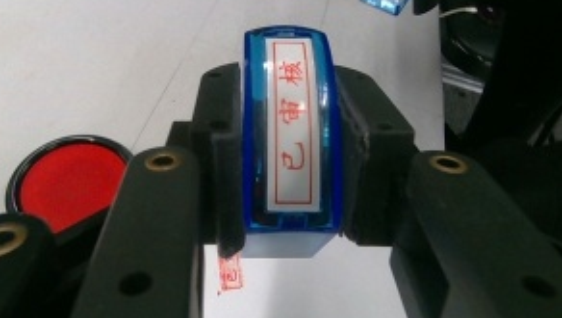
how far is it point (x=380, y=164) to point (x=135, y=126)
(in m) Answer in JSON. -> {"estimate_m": 0.210}
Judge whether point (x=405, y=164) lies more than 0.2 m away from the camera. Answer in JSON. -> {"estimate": false}
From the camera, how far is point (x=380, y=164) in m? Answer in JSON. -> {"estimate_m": 0.085}
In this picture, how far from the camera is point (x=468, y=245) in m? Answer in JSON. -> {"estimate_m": 0.060}
